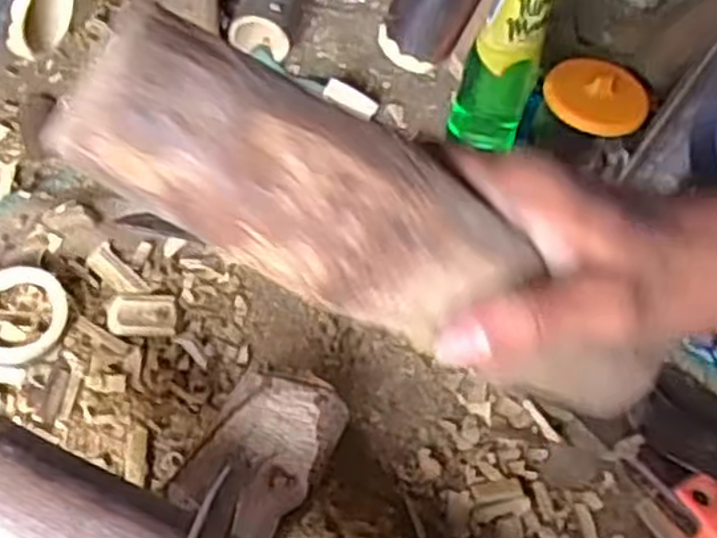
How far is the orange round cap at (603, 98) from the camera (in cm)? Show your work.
Endpoints: (542, 98), (651, 98)
Actual size ≈ 8.6 cm
Apparent size = 651 - 542 = 109 px
Focal length ≈ 900 px
Distance from the camera = focal length · actual size / apparent size = 900 · 8.6 / 109 = 71.0 cm
